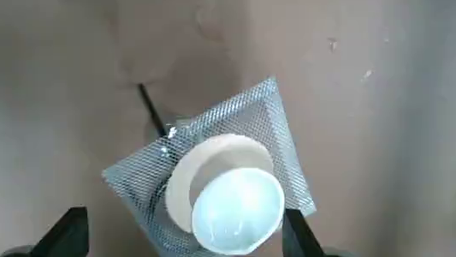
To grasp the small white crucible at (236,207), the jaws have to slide right.
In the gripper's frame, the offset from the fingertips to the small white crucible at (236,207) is 28 mm to the right, 24 mm down and 60 mm forward.
